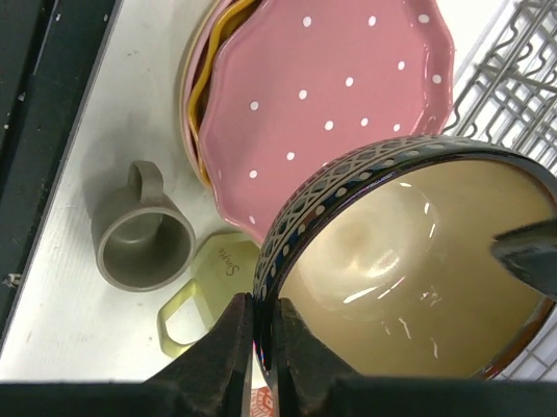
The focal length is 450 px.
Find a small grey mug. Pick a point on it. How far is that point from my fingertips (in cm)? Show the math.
Where the fingertips would meet: pixel (261, 304), depth ≈ 14.9 cm
Small grey mug: pixel (143, 233), depth ≈ 33.6 cm
Ahead = object depth - fingertip depth = 33.6 - 14.9 = 18.7 cm
Right of the fingertips ≈ -9.1 cm
Down from the fingertips ≈ -3.0 cm
Straight-line distance = sqrt(ahead^2 + right^2 + down^2) = sqrt(18.7^2 + (-9.1)^2 + (-3.0)^2) = 21.0 cm
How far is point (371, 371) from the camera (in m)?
0.184
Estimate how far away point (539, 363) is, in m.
0.695
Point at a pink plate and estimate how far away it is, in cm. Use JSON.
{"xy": [333, 68], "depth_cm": 29.2}
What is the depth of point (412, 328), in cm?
19.1
